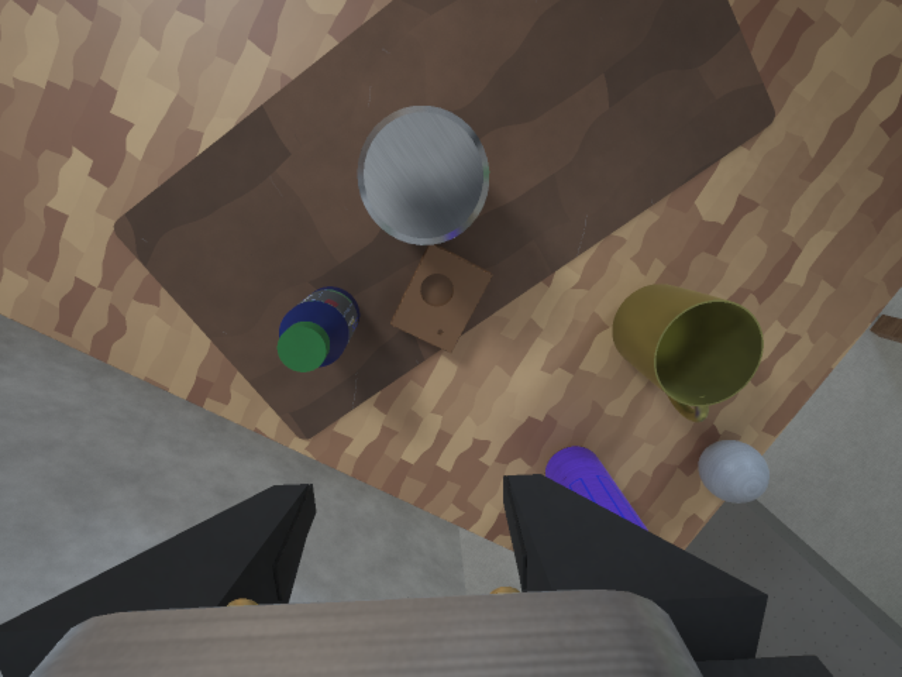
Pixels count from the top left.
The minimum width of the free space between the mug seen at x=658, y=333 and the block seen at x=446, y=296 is 11.7 cm.
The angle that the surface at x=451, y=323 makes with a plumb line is 90°.
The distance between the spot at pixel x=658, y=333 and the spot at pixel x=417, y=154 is 20.4 cm.
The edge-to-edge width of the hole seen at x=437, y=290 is 2.6 cm.
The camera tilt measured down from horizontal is 74°.
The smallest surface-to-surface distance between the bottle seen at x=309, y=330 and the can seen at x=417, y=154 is 6.8 cm.
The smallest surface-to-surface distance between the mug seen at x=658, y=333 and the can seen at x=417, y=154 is 15.5 cm.
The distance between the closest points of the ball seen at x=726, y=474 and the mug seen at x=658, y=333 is 6.1 cm.
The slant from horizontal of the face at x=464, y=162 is 0°.
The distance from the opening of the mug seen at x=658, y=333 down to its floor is 7.2 cm.
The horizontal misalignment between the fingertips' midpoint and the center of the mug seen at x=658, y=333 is 20.8 cm.
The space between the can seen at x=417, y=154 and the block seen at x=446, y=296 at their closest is 0.5 cm.
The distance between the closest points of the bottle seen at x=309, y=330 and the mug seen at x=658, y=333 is 21.6 cm.
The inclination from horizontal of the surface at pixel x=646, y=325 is 89°.
